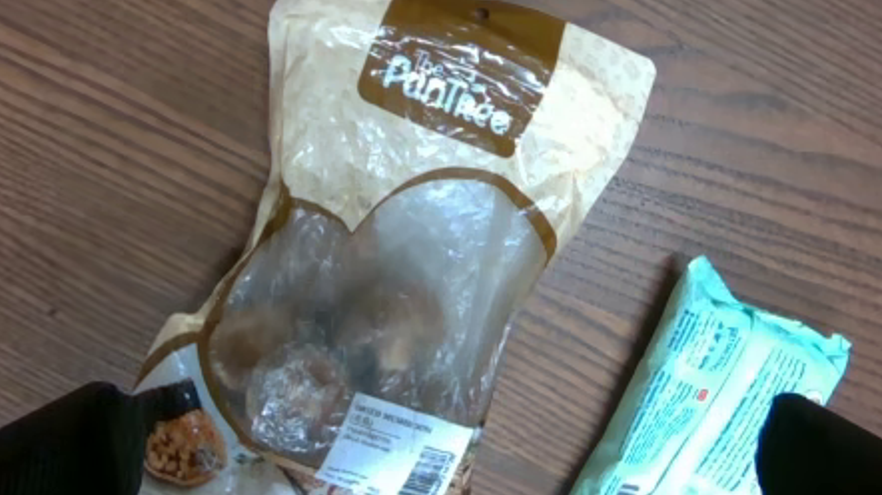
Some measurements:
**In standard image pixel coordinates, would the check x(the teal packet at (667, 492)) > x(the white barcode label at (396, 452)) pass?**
yes

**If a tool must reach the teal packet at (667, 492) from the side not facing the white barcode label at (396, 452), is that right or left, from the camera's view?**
right

